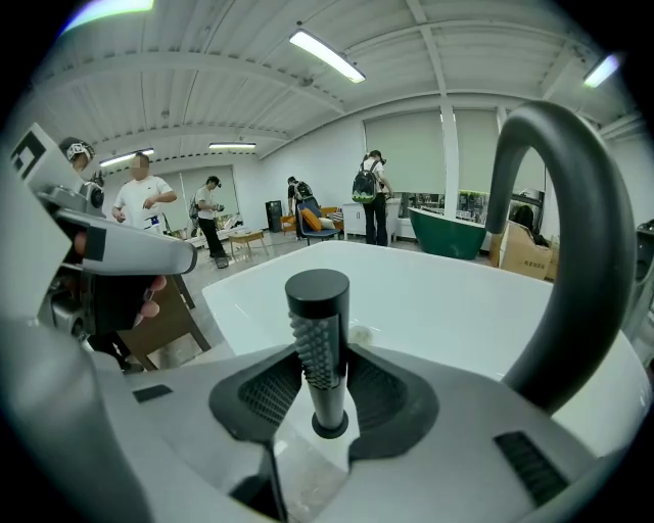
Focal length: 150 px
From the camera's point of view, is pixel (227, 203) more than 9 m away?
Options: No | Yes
No
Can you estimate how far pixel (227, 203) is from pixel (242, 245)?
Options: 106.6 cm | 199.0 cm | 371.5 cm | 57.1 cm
199.0 cm
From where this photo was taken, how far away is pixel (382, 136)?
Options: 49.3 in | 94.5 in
94.5 in
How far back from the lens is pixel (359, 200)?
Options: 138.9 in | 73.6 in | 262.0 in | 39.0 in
73.6 in
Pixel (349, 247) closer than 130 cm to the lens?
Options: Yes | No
Yes
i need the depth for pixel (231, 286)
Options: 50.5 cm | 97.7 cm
50.5 cm
